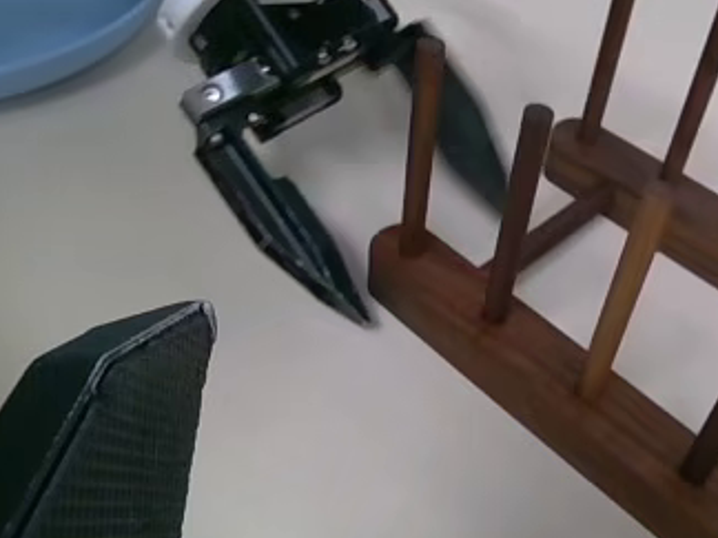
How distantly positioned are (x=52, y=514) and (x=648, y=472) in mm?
197

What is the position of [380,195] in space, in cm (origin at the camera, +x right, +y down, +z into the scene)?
(0.8, -2.7, 32.8)

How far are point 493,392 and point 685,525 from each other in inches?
2.68

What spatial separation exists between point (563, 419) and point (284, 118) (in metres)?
0.14

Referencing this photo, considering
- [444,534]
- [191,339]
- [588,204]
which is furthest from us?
[588,204]

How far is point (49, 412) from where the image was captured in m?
0.07

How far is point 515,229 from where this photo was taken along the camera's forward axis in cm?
24.7

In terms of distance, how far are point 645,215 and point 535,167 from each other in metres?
0.04

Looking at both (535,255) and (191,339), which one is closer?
(191,339)

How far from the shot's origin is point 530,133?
22.4cm

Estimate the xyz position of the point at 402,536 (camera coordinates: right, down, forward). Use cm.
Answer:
(1.2, 7.2, 23.5)

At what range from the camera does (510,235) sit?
249 millimetres

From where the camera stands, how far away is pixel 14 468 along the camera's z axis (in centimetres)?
6.7

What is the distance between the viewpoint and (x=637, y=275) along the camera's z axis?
0.715 feet

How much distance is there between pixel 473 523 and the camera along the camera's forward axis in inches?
9.38

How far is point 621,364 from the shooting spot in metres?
0.28

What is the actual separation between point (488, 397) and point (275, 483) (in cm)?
7.0

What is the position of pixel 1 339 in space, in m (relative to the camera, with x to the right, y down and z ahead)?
(-0.108, 0.022, 0.277)

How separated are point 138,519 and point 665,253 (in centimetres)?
26.9

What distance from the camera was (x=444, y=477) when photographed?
248 millimetres

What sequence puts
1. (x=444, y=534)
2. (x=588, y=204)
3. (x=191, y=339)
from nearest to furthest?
(x=191, y=339)
(x=444, y=534)
(x=588, y=204)
